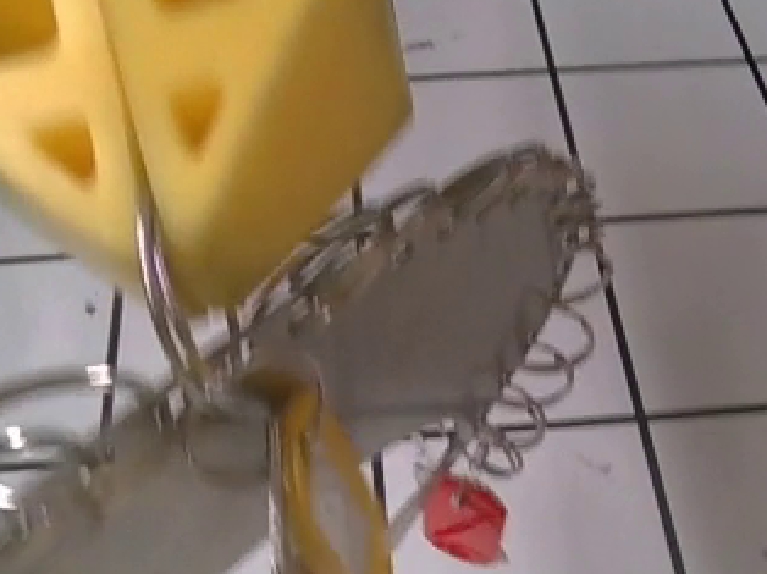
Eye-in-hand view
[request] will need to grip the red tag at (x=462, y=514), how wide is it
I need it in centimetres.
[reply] 2.8
